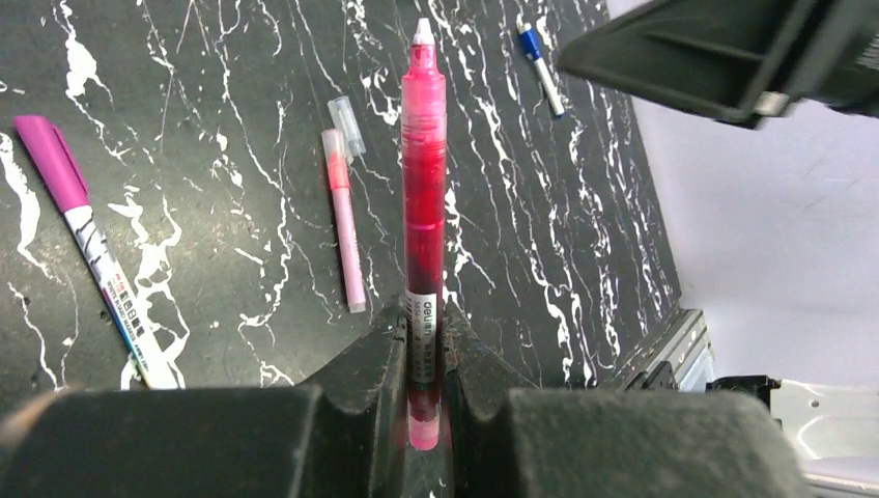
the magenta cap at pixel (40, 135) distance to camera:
18.8 cm
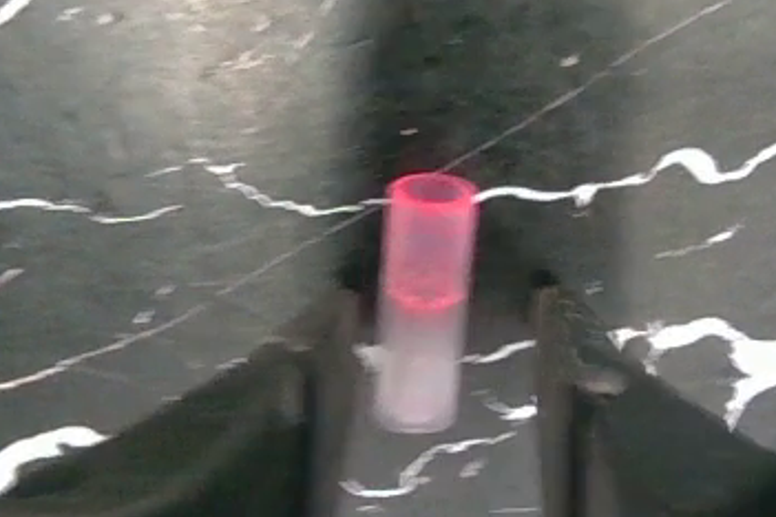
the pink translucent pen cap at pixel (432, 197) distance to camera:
14.2 cm
